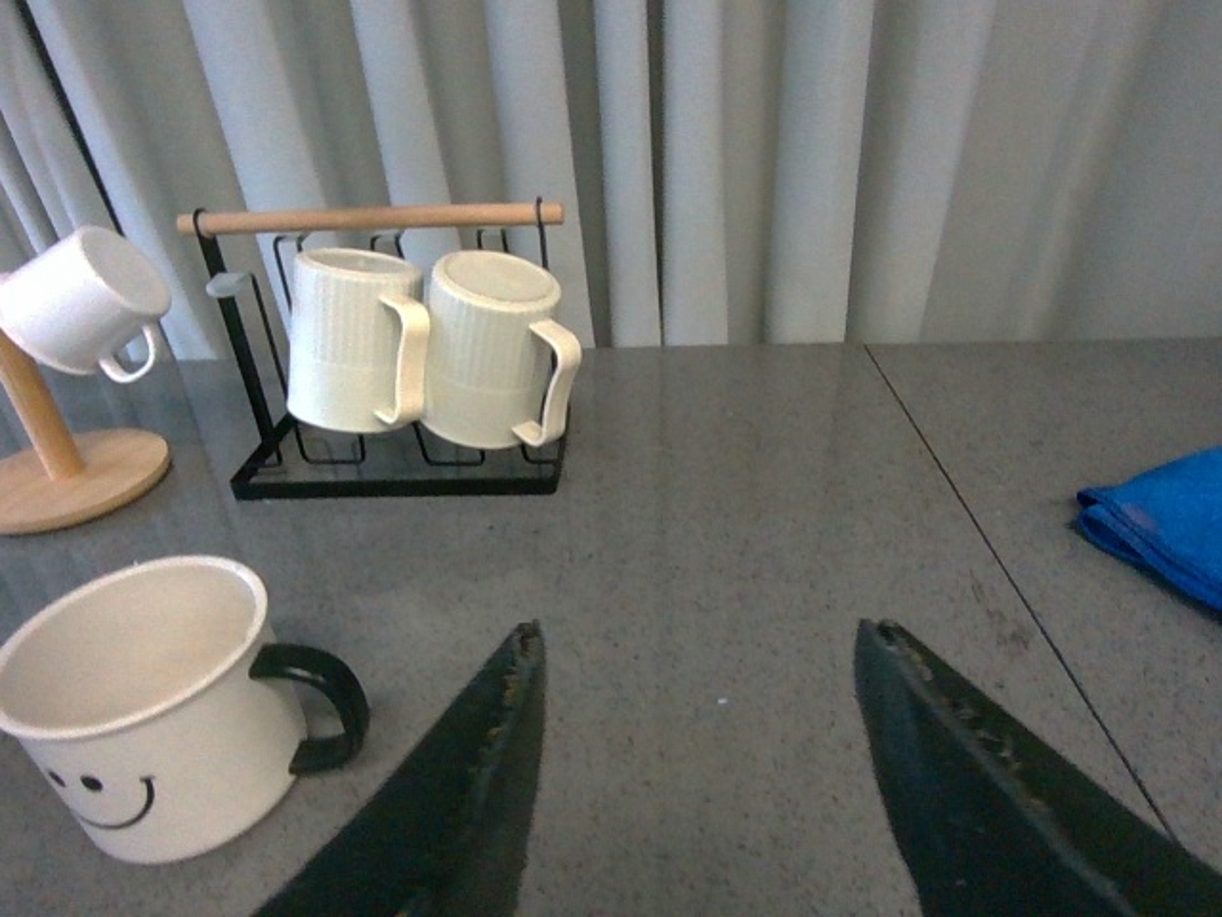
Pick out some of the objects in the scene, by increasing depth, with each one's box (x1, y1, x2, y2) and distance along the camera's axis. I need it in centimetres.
small white cup: [0, 556, 369, 864]; 30.3 cm
blue cloth: [1077, 447, 1222, 609]; 43.2 cm
small white cup: [422, 250, 582, 449]; 44.6 cm
small white cup: [286, 248, 430, 434]; 44.7 cm
small white cup: [0, 225, 170, 384]; 46.3 cm
wooden mug stand: [0, 331, 170, 535]; 54.1 cm
black dish rack: [178, 199, 567, 501]; 57.2 cm
gray curtain: [0, 0, 1222, 357]; 66.1 cm

